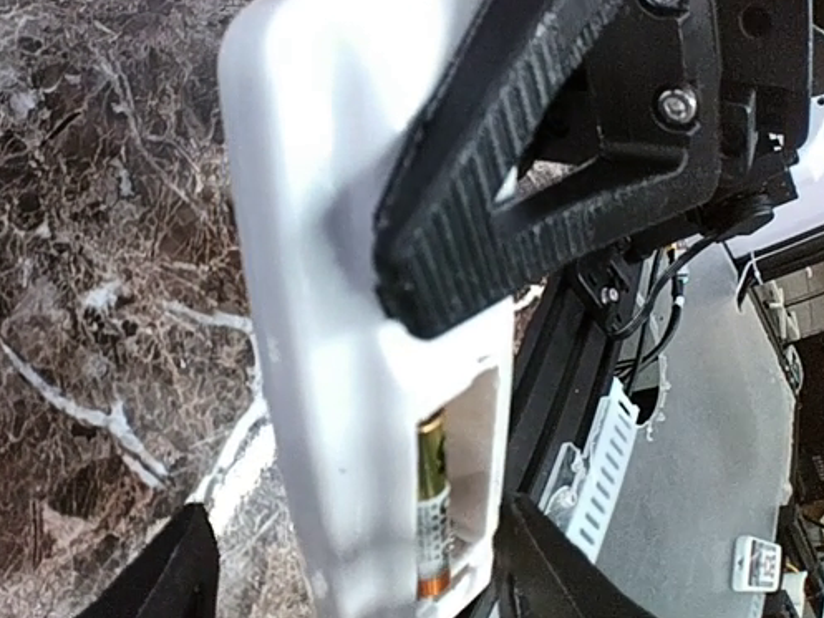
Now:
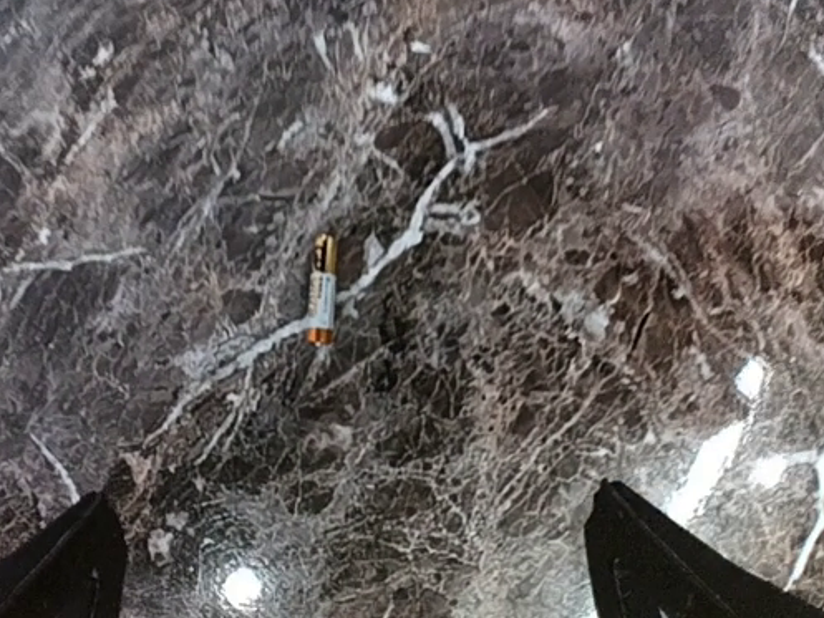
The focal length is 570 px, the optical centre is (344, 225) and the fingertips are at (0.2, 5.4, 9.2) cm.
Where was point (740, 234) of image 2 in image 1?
[205, 87]
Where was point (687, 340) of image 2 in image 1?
[112, 151]
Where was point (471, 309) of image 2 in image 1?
out of view
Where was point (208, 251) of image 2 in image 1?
out of view
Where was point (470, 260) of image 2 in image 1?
out of view
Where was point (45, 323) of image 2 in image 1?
out of view
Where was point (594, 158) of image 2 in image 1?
out of view
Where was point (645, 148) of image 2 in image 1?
out of view
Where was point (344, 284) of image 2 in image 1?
out of view
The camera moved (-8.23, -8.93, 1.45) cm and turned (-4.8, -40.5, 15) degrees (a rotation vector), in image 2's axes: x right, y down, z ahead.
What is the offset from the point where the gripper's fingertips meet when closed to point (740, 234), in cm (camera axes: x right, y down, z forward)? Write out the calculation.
In image 1: (205, 87)
Lens distortion: large, but it mostly cancels out here
With the camera's turn undone = (205, 87) rotated by (4.8, 40.5, -15) degrees = (585, 10)
Shift in y = 10 - 234 = -224 px
Pixels from centre = 10 - 225 = -215 px
Depth = (focal length × move down - pixels from centre × move ahead) / shift = (570 × (-8.93) - (-215) × 1.45) / (-224) = (-5090.1 - (-311.75)) / (-224) = -4778.35 / (-224) = 21.3 cm
Right of the camera ≈ 17.8 cm
Down from the camera ≈ 0.4 cm
From the fingertips = (right, down, depth) - fingertips = (17.8, 0.4, 21.3) - (0.2, 5.4, 9.2) = (17.6, -5.0, 12.1) cm
Between the fingers? no
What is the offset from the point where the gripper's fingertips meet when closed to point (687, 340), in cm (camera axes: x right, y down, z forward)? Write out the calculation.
In image 1: (112, 151)
Lens distortion: too large to triangulate
Depth by eye ≈ 19.9 cm
Right of the camera ≈ 13.9 cm
Down from the camera ≈ 4.7 cm
From the fingertips = (right, down, depth) - fingertips = (13.9, 4.7, 19.9) - (0.2, 5.4, 9.2) = (13.7, -0.7, 10.7) cm
Between the fingers? no
